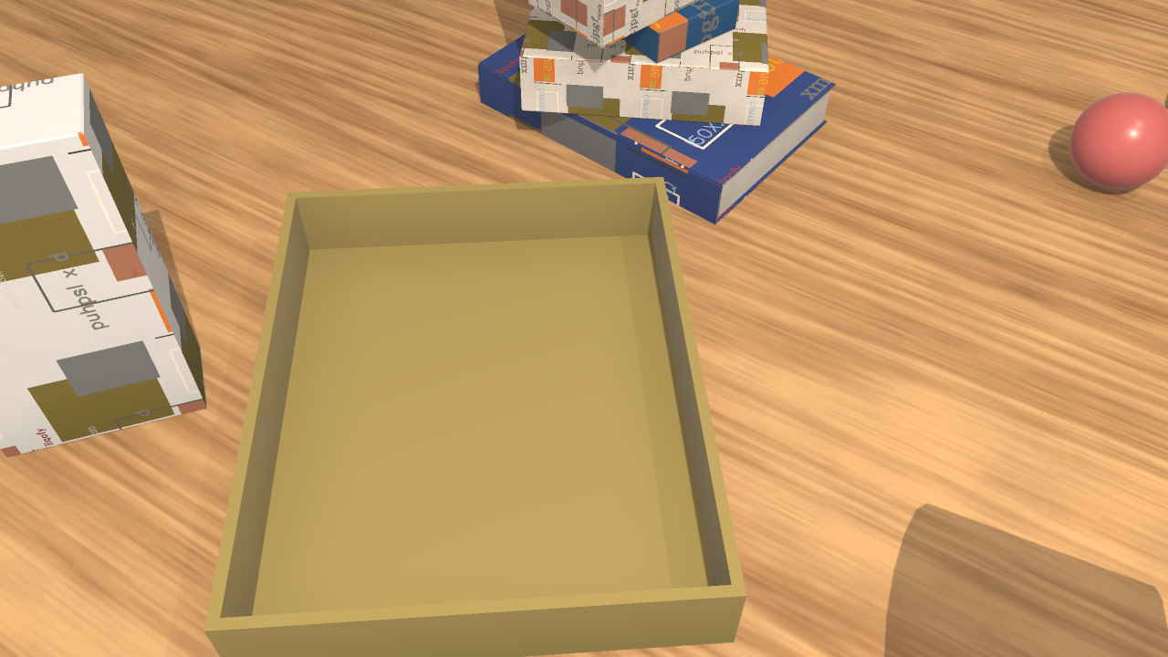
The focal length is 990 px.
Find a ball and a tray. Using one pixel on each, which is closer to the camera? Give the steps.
Ball: pixel (1121, 140), depth ≈ 56.8 cm
Tray: pixel (476, 433), depth ≈ 47.7 cm
Depths: 47.7 < 56.8
Answer: tray
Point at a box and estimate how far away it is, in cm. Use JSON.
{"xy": [80, 282], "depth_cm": 41.2}
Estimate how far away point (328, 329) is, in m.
0.52
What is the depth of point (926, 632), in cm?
41.5
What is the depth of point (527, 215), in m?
0.56
